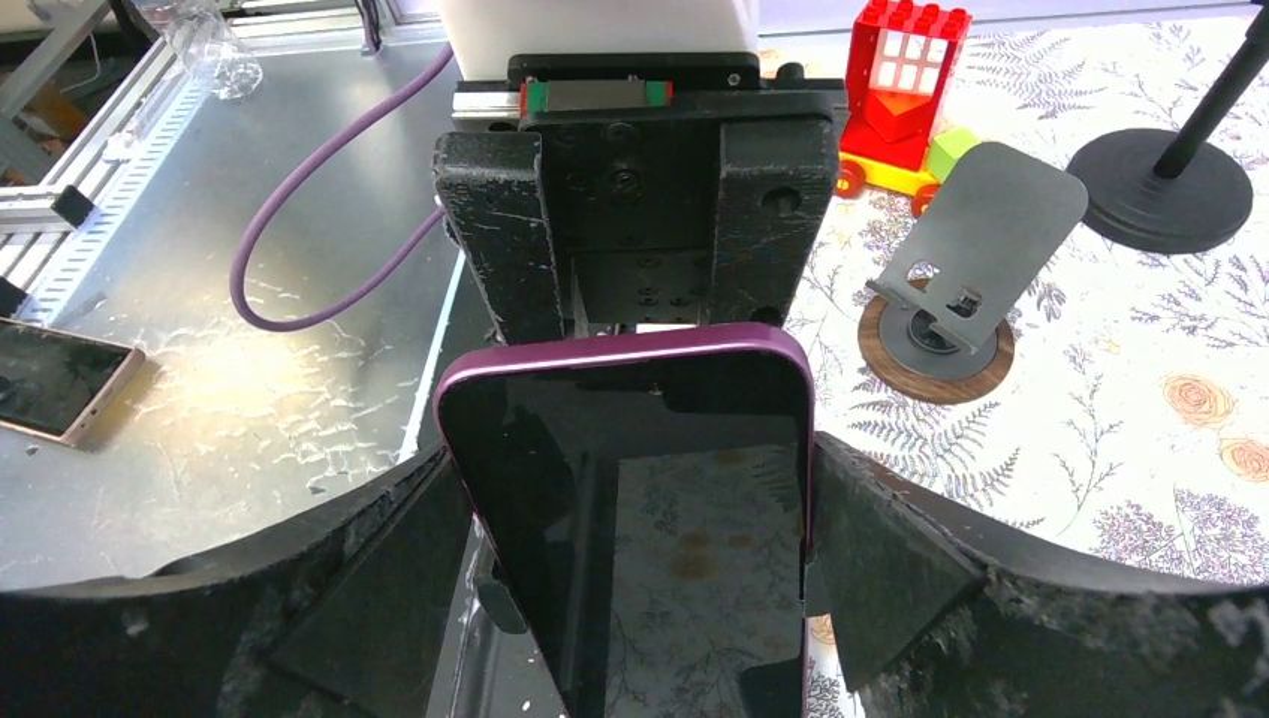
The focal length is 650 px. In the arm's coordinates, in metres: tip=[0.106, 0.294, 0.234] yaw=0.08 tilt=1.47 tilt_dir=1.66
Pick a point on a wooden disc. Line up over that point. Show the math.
Wooden disc: pixel (927, 389)
Spot straight below the gripper: (637, 445)
Error right in the picture ≈ 0.149 m
Error up in the picture ≈ 0.140 m
Picture right, in the arm's axes = (cos(yaw), sin(yaw)) = (cos(0.08), sin(0.08)) = (0.997, 0.080)
Picture up, in the arm's axes = (-sin(yaw), cos(yaw)) = (-0.080, 0.997)
Move = error right × picture right + error up × picture up = 0.149 × (0.997, 0.080) + 0.140 × (-0.080, 0.997) = (0.137, 0.152) m
New position = tip + move = (0.106, 0.294) + (0.137, 0.152) = (0.243, 0.446) m
Distance to move = √(0.137² + 0.152²) = 0.205 m
Lined up to begin with (within 0.02 m)? 0.205 ≥ 0.02, so no
